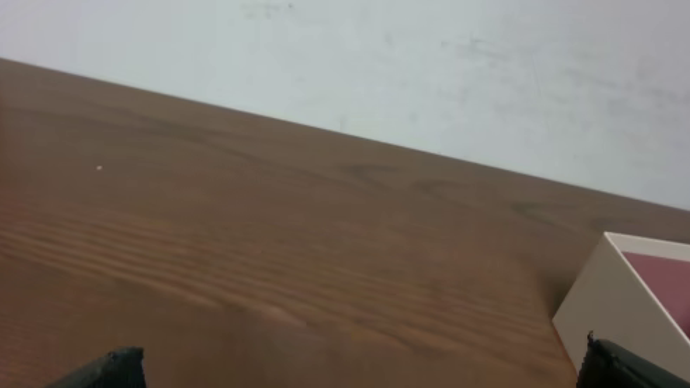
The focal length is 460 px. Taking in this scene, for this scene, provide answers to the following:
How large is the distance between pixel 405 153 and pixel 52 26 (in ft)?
1.63

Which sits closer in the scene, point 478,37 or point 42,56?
point 478,37

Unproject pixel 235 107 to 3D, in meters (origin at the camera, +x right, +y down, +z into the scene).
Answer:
(-0.150, -0.118, 0.633)

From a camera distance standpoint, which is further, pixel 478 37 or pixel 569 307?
pixel 478 37

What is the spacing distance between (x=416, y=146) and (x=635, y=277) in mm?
379

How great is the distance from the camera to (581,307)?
328 millimetres

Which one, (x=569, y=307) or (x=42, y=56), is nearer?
(x=569, y=307)

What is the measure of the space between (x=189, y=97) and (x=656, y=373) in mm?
643

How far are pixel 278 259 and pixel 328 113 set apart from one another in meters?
0.29

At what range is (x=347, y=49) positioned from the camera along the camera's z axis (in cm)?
57.3

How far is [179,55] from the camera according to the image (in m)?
0.61

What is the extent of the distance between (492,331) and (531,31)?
367 mm

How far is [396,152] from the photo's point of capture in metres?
0.60

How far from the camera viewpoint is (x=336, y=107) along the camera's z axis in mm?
613

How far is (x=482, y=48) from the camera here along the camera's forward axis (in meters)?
0.55

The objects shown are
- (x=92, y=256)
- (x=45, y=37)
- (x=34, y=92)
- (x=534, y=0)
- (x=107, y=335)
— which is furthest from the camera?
(x=45, y=37)

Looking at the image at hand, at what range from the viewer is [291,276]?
362mm

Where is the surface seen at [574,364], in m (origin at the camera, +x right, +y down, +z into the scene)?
(0.169, 0.126, 0.328)

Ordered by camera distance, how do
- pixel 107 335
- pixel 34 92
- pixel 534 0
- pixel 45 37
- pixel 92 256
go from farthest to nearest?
pixel 45 37 → pixel 34 92 → pixel 534 0 → pixel 92 256 → pixel 107 335

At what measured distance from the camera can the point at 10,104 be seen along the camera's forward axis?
534 millimetres

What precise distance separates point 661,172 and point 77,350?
680 mm

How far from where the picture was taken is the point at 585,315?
0.32 meters

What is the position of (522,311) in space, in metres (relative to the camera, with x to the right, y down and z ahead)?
(0.147, 0.097, 0.372)
